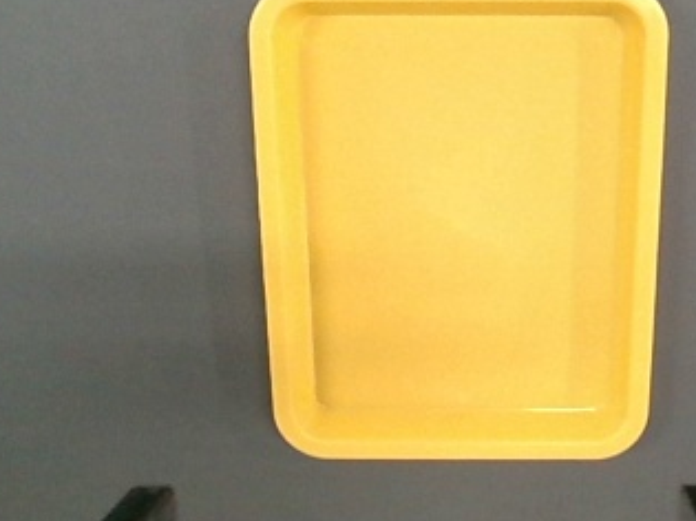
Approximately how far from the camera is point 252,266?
62.5 centimetres

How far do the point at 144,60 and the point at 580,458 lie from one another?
0.410 meters

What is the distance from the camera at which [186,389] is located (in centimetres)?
66.2

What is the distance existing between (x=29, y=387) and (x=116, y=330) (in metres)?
0.085

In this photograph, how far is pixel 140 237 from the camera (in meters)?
0.632

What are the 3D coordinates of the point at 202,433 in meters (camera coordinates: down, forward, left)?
(0.130, 0.671, 0.107)

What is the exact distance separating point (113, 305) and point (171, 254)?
0.197 feet

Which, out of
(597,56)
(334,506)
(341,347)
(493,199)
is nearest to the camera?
(597,56)

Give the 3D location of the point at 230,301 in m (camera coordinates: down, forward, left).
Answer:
(0.029, 0.636, 0.082)

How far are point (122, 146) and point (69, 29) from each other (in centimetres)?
8.5

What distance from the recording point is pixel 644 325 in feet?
1.856

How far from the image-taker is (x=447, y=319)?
613 millimetres

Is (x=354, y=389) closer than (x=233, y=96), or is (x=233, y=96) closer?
(x=233, y=96)

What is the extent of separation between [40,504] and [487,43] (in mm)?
491

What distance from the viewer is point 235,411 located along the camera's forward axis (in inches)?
26.04

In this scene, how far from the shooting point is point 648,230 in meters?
0.545

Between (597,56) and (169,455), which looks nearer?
(597,56)

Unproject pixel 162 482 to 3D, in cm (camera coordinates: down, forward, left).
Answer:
(16.9, 68.8, 13.9)

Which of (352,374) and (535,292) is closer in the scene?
(535,292)

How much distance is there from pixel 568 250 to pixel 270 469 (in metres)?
0.282

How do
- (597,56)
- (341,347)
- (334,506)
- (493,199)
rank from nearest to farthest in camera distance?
1. (597,56)
2. (493,199)
3. (341,347)
4. (334,506)

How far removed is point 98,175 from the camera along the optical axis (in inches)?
24.55

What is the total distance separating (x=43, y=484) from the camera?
0.704 m
